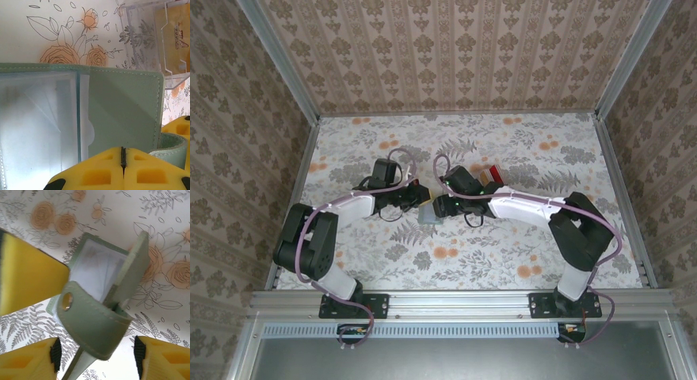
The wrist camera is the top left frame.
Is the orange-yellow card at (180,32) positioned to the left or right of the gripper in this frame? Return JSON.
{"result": "right"}
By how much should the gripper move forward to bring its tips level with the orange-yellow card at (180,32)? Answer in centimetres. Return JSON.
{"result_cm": 16.3}
